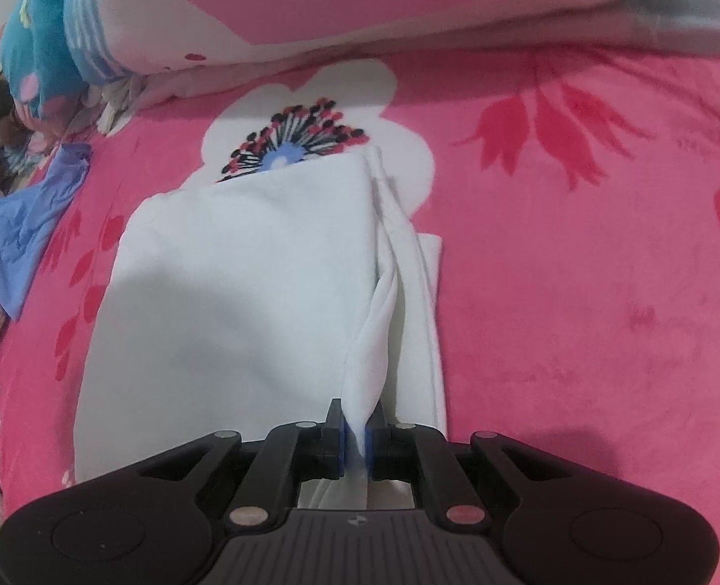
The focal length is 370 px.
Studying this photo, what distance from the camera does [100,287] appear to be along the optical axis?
30.9cm

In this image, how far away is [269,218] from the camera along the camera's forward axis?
0.201m

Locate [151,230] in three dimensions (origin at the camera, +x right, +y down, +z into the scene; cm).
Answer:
(-14.4, -4.6, 22.5)

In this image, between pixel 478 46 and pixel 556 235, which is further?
pixel 478 46

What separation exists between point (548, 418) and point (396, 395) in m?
0.073

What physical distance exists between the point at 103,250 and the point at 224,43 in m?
0.251

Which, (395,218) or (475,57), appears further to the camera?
(475,57)

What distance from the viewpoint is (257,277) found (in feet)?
0.640

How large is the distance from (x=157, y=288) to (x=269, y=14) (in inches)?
7.83

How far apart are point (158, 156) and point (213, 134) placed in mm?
85

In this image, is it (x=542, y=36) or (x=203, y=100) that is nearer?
(x=542, y=36)

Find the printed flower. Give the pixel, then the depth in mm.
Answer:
(296, 138), 273 mm

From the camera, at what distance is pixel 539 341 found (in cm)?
16.2

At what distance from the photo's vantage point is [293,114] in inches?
11.24

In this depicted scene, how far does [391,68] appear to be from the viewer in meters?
0.267

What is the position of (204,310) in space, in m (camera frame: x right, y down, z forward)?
(-0.089, 0.009, 0.199)

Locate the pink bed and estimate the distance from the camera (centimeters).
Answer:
[585, 287], 16.2 centimeters

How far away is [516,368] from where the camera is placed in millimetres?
161

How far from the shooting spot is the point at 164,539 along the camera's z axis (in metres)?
0.044
